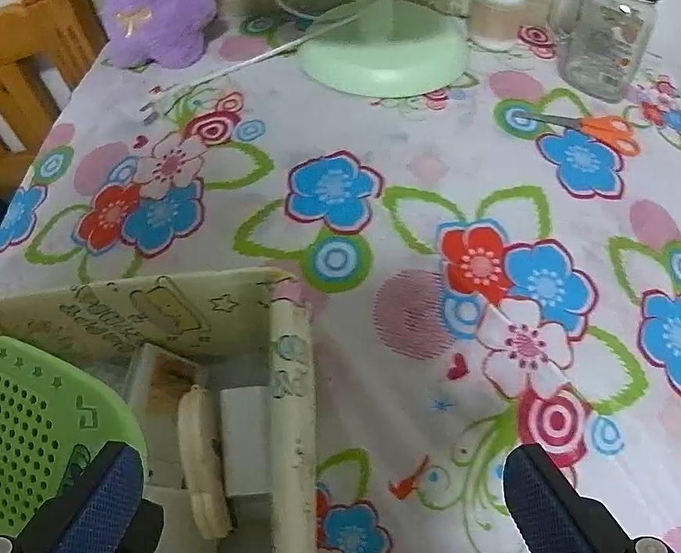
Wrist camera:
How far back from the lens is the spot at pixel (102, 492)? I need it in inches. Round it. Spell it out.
Three inches.
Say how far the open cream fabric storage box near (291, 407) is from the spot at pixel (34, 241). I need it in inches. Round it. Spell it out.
Thirteen inches.
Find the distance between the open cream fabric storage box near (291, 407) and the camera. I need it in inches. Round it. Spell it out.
Eight inches.
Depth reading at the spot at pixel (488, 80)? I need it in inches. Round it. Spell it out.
Seventeen inches.
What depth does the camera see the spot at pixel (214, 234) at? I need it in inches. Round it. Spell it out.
Fourteen inches.
